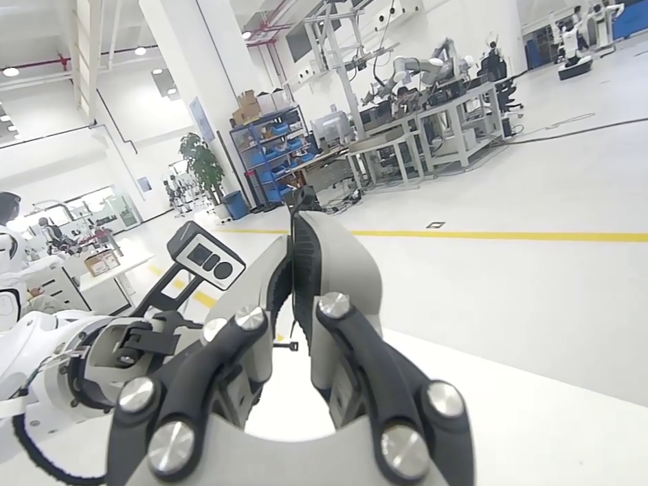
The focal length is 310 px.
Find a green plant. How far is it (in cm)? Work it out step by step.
Pixel: (198, 156)
Edges: (182, 138), (220, 188)
Apparent span = sqrt((220 - 182)^2 + (188 - 138)^2) = 63 px
True span: about 114.5 cm
Depth = focal length * true span / apparent span = 310 * 114.5 / 63 = 563.4 cm
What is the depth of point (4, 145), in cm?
604.8
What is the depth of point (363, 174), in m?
4.60
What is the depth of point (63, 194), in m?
6.42
